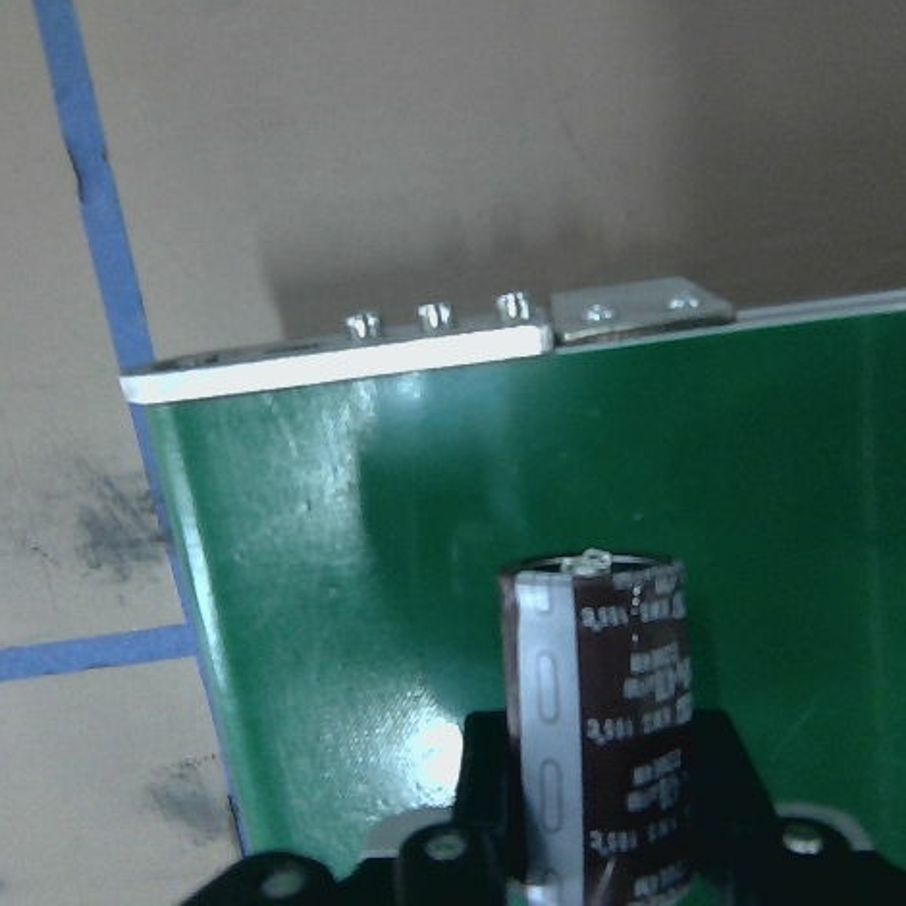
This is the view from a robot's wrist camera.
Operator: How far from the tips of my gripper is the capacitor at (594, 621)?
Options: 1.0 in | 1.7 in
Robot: 1.7 in
